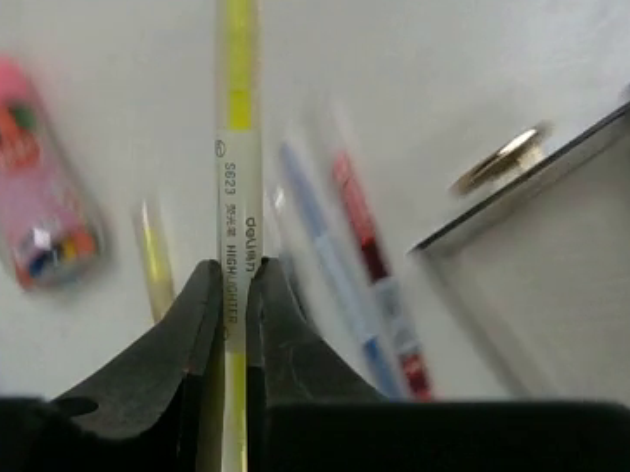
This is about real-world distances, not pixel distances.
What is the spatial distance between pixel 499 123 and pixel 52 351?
9.58 inches

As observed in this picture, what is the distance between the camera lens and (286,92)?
305mm

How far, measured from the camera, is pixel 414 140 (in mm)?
286

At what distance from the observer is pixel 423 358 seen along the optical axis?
285mm

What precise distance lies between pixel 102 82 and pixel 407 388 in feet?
0.684

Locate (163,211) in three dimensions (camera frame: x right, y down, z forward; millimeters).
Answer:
(-73, -12, 326)

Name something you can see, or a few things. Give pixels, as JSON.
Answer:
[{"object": "yellow highlighter", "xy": [236, 26]}]

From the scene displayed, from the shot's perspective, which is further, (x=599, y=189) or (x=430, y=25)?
(x=430, y=25)

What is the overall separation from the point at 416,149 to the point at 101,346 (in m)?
0.181

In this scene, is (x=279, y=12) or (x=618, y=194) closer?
(x=618, y=194)

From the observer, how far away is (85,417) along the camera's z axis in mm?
67

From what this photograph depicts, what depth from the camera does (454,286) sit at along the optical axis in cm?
28.1

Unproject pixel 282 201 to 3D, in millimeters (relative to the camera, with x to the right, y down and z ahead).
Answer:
(-15, -16, 305)

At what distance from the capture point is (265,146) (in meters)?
0.308

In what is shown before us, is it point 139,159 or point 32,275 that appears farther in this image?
point 139,159

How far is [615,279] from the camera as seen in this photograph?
260 mm

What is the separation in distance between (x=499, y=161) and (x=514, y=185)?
0.45 inches

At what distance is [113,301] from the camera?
1.098 ft
